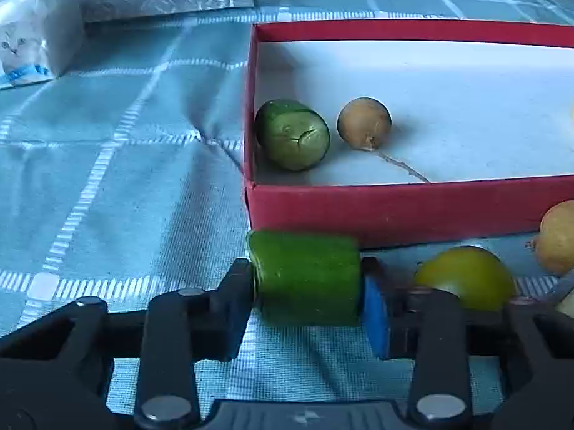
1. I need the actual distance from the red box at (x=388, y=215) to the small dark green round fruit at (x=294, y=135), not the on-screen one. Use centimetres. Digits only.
6.4
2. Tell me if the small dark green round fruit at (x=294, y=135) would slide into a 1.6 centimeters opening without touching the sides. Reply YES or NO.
NO
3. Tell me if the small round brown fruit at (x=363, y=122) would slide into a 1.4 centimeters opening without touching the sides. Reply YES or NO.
NO
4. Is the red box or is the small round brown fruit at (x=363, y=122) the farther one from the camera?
small round brown fruit
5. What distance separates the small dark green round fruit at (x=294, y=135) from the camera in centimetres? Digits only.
21.5
